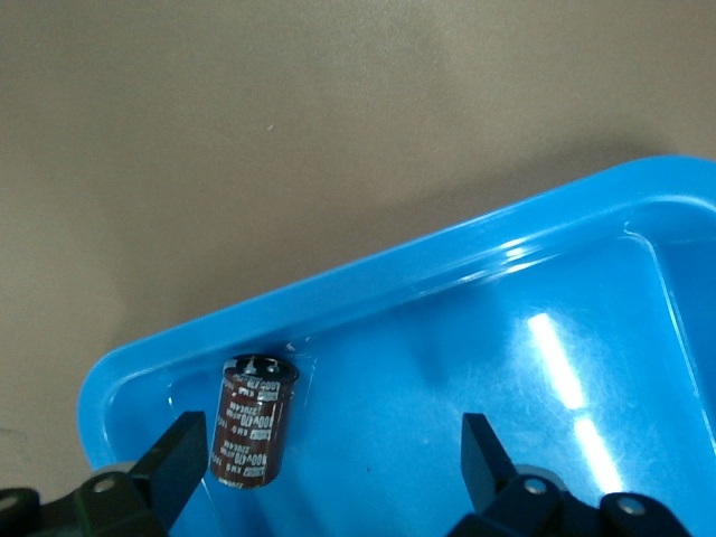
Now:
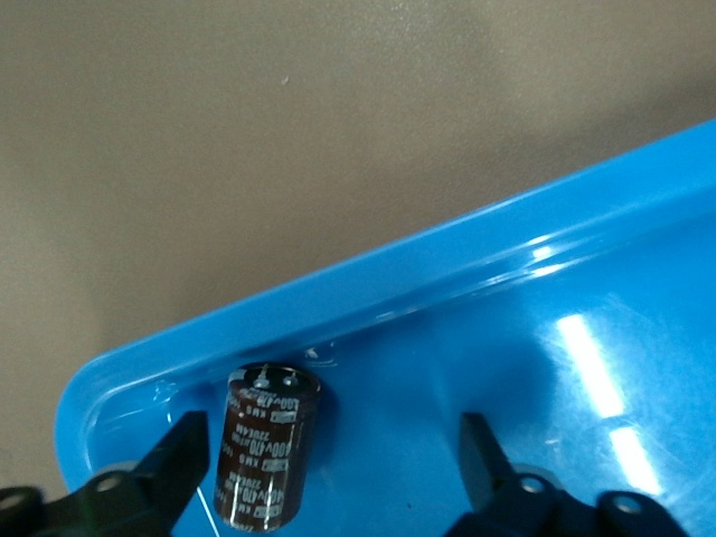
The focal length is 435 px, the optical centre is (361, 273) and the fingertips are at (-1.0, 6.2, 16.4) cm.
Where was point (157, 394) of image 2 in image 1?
[161, 380]
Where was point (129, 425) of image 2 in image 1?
[140, 406]
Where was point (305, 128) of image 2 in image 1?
[287, 165]
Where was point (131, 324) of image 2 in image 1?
[137, 323]
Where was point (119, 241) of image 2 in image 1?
[128, 252]
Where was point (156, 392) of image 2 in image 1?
[161, 378]
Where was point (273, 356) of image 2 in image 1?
[259, 349]
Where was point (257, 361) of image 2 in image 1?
[246, 353]
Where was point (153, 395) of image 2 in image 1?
[159, 381]
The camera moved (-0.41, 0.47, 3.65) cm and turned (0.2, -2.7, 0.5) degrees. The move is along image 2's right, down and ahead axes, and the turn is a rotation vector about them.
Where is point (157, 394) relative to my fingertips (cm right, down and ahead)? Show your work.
Match in image 1: (161, 380)
Lens distortion: small
Corrected for the turn = (161, 380) rotated by (-0.2, 2.7, -0.5) degrees = (186, 381)
Shift in x = 186 − 157 = 29 px
Pixels from centre = 186 − 361 = -175 px
Depth = (focal length × move right − pixels from centre × move ahead) / shift = (435 × (-0.41) − (-175) × 3.65) / 29 = (-178.35 − (-638.75)) / 29 = 460.4 / 29 = 15.9 cm
Right of the camera = (x − centre x) × depth / focal length = (157 − 361) × 15.9 / 435 = -7.5 cm
Down from the camera = (y − centre y) × depth / focal length = (394 − 273) × 15.9 / 435 = 4.4 cm
From the fingertips = (right, down, depth) − fingertips = (-7.5, 4.4, 15.9) − (-1.0, 6.2, 16.4) = (-6.5, -1.8, -0.5) cm
Would closing now pinch that exact spot? no
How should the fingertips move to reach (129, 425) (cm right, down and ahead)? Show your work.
Match in image 1: (140, 406)
Lens distortion: small
Corrected for the turn = (140, 406) rotated by (-0.2, 2.7, -0.5) degrees = (166, 406)
Shift in x = 166 − 129 = 37 px
Pixels from centre = 166 − 361 = -195 px
Depth = (focal length × move right − pixels from centre × move ahead) / shift = (435 × (-0.41) − (-195) × 3.65) / 37 = (-178.35 − (-711.75)) / 37 = 533.4 / 37 = 14.4 cm
Right of the camera = (x − centre x) × depth / focal length = (129 − 361) × 14.4 / 435 = -7.7 cm
Down from the camera = (y − centre y) × depth / focal length = (425 − 273) × 14.4 / 435 = 5.0 cm
From the fingertips = (right, down, depth) − fingertips = (-7.7, 5.0, 14.4) − (-1.0, 6.2, 16.4) = (-6.7, -1.2, -2.0) cm
Would closing now pinch that exact spot? no
